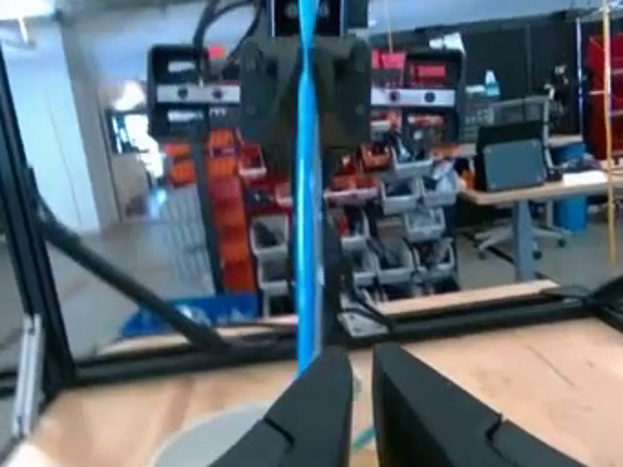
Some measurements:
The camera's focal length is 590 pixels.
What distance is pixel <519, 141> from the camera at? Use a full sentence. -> Relative to the camera, pixel <519, 141> sits at a depth of 7.7 ft.
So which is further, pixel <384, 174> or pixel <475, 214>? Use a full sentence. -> Of the two, pixel <384, 174> and pixel <475, 214>, the farther is pixel <475, 214>.
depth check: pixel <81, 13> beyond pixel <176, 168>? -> Yes.
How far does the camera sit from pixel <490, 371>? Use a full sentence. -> In this image, the depth of pixel <490, 371> is roughly 2.2 ft.
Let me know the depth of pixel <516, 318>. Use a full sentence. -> In camera coordinates, pixel <516, 318> has a depth of 2.6 ft.
